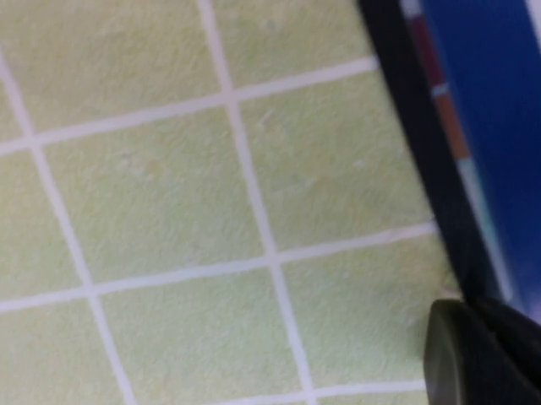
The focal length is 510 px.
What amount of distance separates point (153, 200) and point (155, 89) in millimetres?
30

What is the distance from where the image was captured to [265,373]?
0.151 metres

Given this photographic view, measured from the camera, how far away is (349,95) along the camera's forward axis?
0.132m

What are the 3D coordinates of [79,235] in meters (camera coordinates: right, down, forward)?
(-0.054, 0.008, 0.147)

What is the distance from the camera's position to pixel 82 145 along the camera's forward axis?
141 mm

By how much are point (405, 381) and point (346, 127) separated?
0.245 feet

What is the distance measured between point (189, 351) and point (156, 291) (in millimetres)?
21

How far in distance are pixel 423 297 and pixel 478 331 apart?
0.048 m

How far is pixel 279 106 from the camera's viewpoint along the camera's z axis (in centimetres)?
13.4

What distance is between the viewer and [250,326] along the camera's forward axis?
149 millimetres

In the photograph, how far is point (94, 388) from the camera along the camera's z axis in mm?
158

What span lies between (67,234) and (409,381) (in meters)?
0.107

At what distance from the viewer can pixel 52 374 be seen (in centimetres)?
15.8

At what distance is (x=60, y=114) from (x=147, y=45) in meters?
0.031

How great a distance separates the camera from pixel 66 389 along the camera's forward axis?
159mm

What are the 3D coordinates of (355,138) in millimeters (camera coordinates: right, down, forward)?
(23, -19, 134)

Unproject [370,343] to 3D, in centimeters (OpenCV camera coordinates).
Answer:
(2.9, 3.8, 14.6)

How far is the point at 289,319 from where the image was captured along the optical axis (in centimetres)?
14.7
